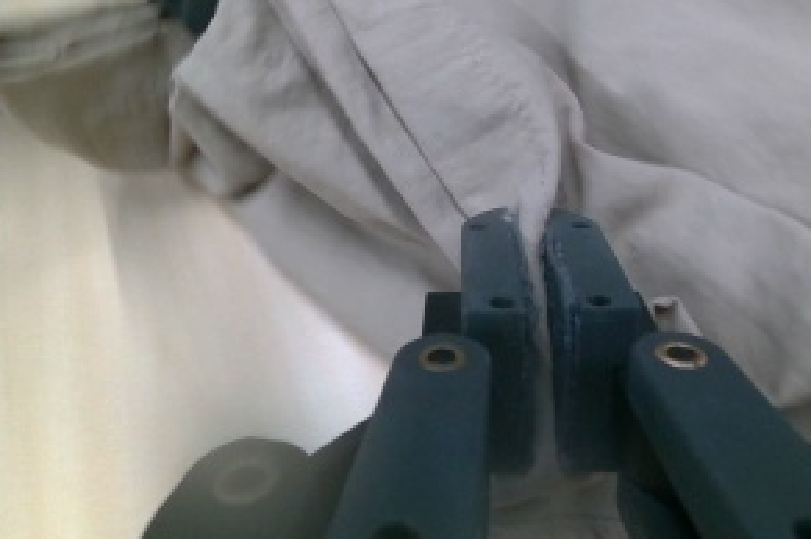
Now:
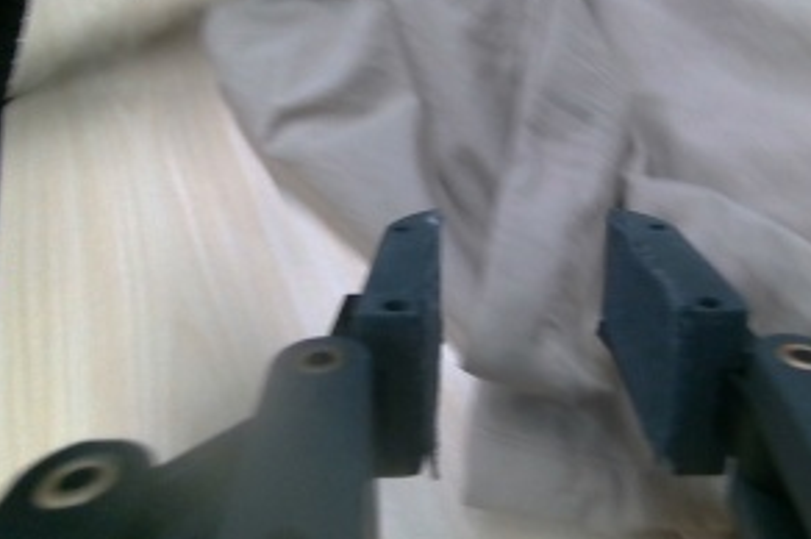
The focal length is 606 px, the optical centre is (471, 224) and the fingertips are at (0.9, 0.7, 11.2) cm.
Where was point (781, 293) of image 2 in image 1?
[802, 306]
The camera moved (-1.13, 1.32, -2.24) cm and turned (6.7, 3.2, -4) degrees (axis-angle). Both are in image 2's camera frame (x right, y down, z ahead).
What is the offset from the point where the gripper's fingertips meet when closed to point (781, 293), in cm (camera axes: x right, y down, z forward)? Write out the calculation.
In image 1: (802, 306)
Lens distortion: small
Without the rotation = (802, 306) rotated by (-6.7, -3.2, 4) degrees = (758, 398)
Parallax in y = 398 - 293 = 105 px
Pixels from centre = 398 - 224 = 174 px
Depth = (focal length · move down - pixels from centre · move ahead) / parallax = (606 · 1.32 - 174 · (-2.24)) / 105 = (799.92 - (-389.76)) / 105 = 1189.68 / 105 = 11.3 cm
Right of the camera = (x - centre x) · depth / focal length = (781 - 471) · 11.3 / 606 = 5.8 cm
Down from the camera = (y - centre y) · depth / focal length = (293 - 224) · 11.3 / 606 = 1.3 cm
Offset = (right, down, depth) - fingertips = (5.8, 1.3, 11.3) - (0.9, 0.7, 11.2) = (4.9, 0.6, 0.1) cm
Would the fingertips close on that exact spot? maybe
